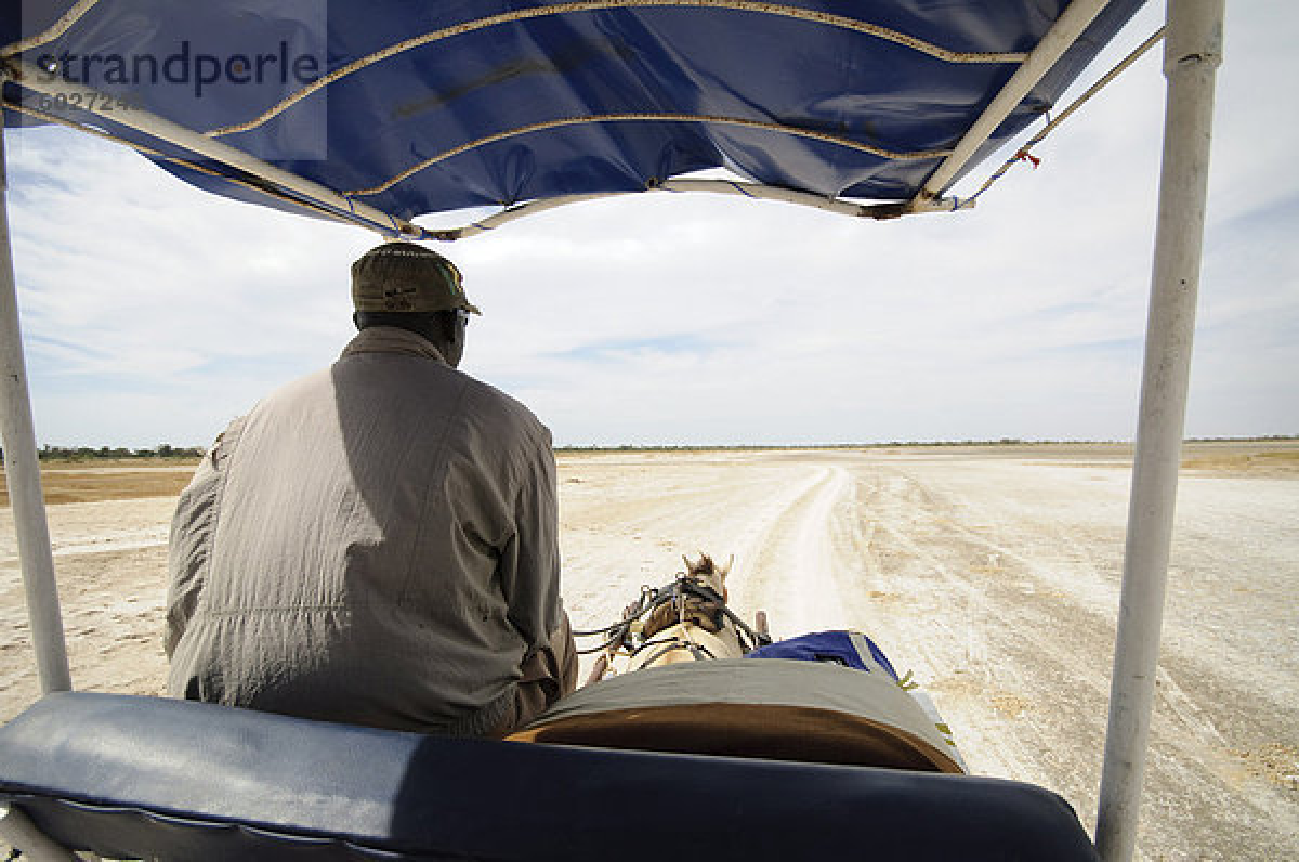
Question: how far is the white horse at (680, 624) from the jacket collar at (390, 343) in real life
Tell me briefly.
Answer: Roughly 1.47 m.

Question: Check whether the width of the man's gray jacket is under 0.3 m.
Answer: nope

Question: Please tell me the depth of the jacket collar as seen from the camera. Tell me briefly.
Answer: Depth: 1.28 m.

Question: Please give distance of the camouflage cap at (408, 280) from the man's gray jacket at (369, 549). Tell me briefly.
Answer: approx 0.54 m

